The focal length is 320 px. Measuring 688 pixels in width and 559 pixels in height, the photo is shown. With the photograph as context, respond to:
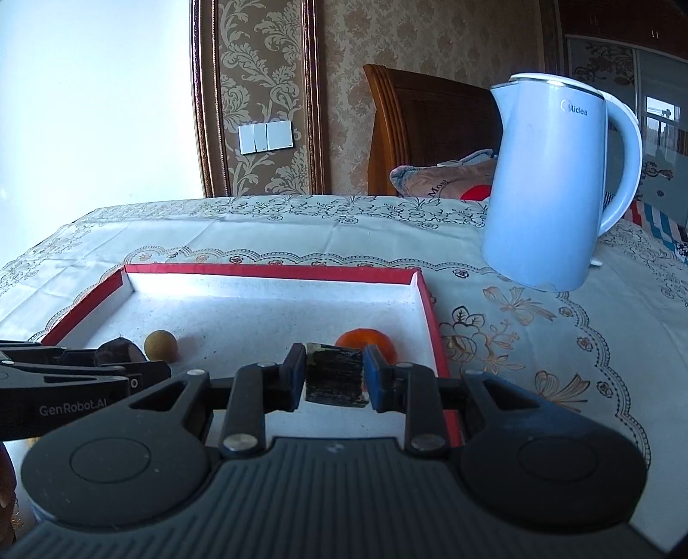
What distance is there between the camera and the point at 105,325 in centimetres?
26.6

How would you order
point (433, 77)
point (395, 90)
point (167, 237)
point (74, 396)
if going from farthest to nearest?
point (433, 77) → point (395, 90) → point (167, 237) → point (74, 396)

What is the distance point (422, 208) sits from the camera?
543 mm

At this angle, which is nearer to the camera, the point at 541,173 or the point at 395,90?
the point at 541,173

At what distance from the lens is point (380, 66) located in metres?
1.064

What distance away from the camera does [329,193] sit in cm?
119.2

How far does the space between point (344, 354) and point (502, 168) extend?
308 millimetres

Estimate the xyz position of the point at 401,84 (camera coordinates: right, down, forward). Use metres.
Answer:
(0.267, -0.742, 1.096)

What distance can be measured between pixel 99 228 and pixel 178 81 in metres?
0.500

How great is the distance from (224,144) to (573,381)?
0.969 metres

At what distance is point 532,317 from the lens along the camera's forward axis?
0.849 feet

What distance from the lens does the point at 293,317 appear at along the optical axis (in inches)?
10.83

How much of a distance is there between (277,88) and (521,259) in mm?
887

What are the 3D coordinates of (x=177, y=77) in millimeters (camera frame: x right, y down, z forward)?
(-454, -566, 725)

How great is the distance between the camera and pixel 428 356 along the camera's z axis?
0.710ft

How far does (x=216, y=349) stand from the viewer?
0.242 m

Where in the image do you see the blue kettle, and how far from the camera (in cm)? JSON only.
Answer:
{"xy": [554, 181], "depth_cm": 26.5}

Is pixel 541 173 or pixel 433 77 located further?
pixel 433 77
